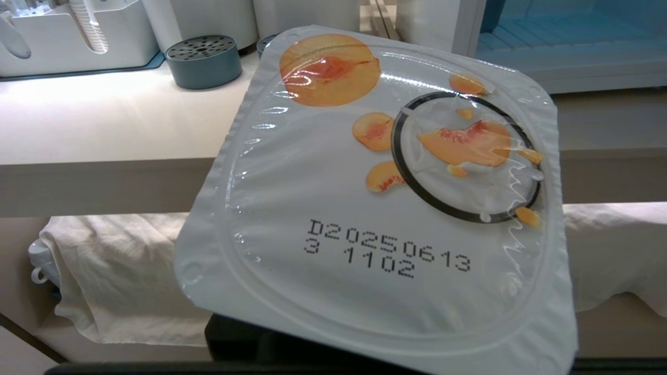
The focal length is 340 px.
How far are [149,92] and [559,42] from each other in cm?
65.2

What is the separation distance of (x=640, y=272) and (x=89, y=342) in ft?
4.15

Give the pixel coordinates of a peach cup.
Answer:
(380, 198)

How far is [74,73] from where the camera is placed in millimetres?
652

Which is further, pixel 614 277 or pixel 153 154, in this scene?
pixel 614 277

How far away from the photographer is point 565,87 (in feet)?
1.55

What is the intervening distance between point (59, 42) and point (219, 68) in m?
0.32

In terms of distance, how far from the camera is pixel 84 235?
0.77 m

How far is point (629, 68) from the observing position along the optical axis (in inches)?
18.20

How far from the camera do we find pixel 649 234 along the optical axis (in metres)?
0.67

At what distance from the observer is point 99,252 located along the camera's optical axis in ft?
2.51

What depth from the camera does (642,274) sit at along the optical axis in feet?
2.40

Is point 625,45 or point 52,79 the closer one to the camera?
point 625,45

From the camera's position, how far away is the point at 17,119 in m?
0.53

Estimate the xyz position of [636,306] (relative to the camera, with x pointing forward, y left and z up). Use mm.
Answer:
(773, -685, -268)

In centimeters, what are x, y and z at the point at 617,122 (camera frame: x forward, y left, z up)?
(44.3, -36.9, 8.7)

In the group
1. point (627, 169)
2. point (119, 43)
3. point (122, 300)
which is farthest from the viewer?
point (122, 300)

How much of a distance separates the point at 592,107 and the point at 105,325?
3.404ft
